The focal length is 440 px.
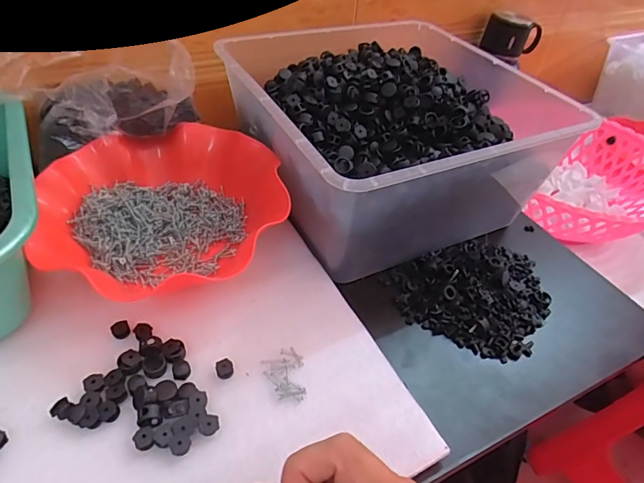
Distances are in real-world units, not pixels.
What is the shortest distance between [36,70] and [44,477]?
374 millimetres

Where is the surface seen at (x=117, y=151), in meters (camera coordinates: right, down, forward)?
(-0.214, -0.094, 0.466)

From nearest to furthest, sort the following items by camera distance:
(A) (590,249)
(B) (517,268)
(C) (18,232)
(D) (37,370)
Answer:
(C) (18,232)
(D) (37,370)
(B) (517,268)
(A) (590,249)

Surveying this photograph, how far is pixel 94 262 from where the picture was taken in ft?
1.281

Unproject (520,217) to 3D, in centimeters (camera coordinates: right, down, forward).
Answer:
(23.5, -2.8, 52.5)

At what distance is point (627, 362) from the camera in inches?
15.33

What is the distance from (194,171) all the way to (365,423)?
1.038 feet

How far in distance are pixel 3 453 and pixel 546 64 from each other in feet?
3.614

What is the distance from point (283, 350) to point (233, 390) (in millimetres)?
50

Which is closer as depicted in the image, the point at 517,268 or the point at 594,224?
the point at 517,268

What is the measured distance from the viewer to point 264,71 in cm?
52.4

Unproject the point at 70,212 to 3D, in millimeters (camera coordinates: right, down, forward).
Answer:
(-238, -28, 421)

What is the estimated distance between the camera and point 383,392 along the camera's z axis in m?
0.339

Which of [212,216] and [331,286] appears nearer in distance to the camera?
[331,286]

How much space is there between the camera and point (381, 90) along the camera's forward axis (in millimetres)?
486

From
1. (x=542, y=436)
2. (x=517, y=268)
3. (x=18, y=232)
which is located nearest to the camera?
(x=18, y=232)

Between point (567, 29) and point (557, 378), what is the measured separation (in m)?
0.862

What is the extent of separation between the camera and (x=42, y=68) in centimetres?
44.9

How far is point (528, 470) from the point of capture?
1.049 m

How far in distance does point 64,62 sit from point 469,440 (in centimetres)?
53.1

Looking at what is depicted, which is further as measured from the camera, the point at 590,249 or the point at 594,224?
the point at 590,249

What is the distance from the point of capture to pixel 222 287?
0.405 m

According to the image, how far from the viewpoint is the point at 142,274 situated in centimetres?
40.5
